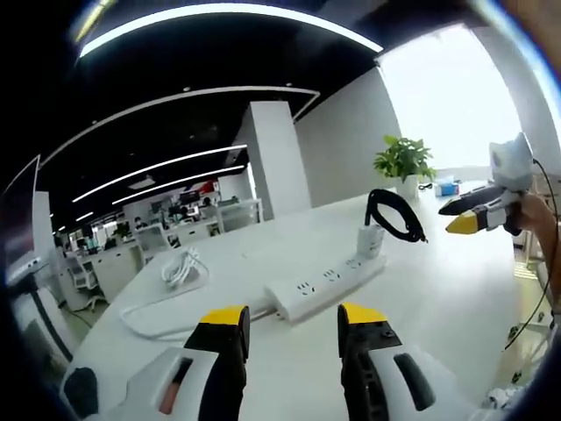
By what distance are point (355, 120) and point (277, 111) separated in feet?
4.76

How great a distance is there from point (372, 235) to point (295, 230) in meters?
0.47

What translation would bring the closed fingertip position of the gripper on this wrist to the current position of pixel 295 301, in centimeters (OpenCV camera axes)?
(1.2, 5.4, 9.9)

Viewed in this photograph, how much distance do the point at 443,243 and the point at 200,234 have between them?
7.791ft

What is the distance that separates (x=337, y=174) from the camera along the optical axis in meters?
3.22

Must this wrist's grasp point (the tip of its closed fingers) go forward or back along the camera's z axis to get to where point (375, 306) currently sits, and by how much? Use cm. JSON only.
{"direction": "forward", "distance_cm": 7.9}

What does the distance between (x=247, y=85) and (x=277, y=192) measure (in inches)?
76.68

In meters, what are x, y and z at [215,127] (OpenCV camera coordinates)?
(-1.635, -2.054, 3.513)

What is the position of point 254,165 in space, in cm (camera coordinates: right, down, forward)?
(-65.9, -105.6, 342.3)

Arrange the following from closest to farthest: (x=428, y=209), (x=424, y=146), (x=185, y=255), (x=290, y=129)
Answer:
(x=185, y=255) → (x=428, y=209) → (x=424, y=146) → (x=290, y=129)

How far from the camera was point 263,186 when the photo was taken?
3.33m

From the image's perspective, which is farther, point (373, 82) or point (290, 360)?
point (373, 82)

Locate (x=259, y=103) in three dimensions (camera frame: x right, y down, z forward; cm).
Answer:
(-52.9, -212.3, 287.9)

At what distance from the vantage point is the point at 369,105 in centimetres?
216.7

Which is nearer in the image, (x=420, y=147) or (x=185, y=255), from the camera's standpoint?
(x=185, y=255)

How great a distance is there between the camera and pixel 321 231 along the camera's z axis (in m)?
0.63

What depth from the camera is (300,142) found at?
3932mm

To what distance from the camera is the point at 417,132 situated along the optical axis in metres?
1.71

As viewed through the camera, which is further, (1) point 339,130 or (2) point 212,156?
(2) point 212,156

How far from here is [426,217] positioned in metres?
0.48

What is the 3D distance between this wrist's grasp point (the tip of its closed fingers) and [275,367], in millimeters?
102

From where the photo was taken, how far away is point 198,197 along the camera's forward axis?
4639 mm

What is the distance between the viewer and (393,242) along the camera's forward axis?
1.260ft

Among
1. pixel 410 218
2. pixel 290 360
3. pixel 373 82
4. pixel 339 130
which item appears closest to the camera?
pixel 290 360

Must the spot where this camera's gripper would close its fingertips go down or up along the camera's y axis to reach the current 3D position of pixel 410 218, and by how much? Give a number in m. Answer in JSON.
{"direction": "up", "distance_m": 0.052}

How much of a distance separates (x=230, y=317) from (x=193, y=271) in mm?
383

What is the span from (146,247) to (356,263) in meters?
2.48
